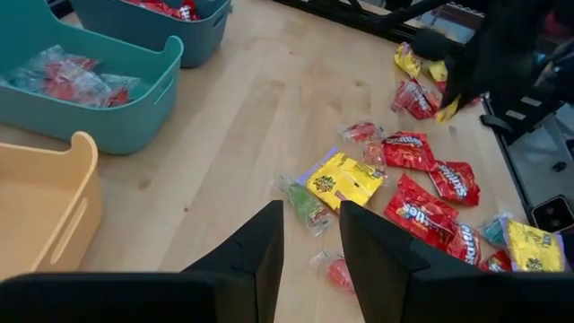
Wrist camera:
To be horizontally centred in the photo, the darker teal bin at 114,18 would need to move right.
In this picture, the darker teal bin at 114,18 is positioned, with respect to the yellow candy packet at 342,179, to the left.
Relative to the yellow bin at 50,198, the gripper is on the right.
With the red candy packet at 453,175 as the reference, the darker teal bin at 114,18 lies to the left in the picture.
the on-screen vertical direction for getting the yellow bin at 50,198 to the darker teal bin at 114,18 is up
